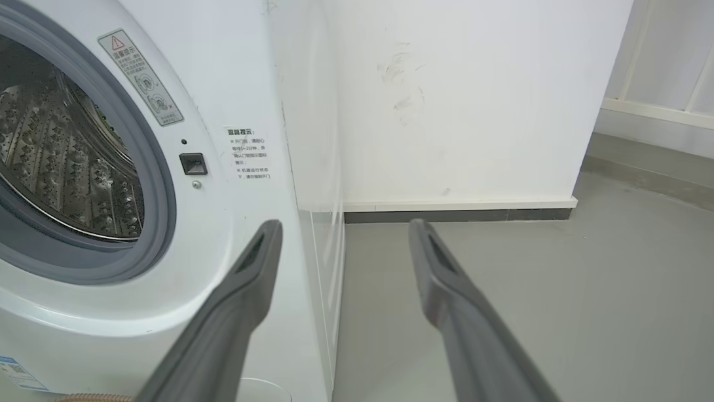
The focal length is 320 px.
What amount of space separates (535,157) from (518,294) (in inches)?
14.95

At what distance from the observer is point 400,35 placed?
30.47 inches

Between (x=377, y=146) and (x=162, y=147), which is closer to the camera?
(x=162, y=147)

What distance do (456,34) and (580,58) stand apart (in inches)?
11.60

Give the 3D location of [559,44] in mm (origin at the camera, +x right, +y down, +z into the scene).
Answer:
(461, -359, 762)

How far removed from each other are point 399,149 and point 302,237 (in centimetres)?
64.3

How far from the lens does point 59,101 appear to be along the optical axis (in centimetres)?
58.4

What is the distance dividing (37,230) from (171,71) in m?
0.390

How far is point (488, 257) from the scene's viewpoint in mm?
893

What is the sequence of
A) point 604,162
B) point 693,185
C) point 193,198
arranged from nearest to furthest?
point 193,198
point 693,185
point 604,162

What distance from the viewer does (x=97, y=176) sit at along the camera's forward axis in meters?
0.639

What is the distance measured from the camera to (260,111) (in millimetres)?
262

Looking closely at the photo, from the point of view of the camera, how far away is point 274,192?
30.0cm

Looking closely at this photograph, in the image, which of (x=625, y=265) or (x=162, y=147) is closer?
(x=162, y=147)

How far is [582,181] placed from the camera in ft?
3.968

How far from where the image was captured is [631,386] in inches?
22.89

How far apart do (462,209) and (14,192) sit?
100.3 centimetres

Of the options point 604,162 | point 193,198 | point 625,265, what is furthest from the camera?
point 604,162

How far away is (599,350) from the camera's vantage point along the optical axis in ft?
2.127

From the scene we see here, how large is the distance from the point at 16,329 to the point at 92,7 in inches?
20.13

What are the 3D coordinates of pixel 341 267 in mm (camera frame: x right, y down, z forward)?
(-39, 162, 784)

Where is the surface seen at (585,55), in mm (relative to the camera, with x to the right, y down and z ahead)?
(527, -337, 770)
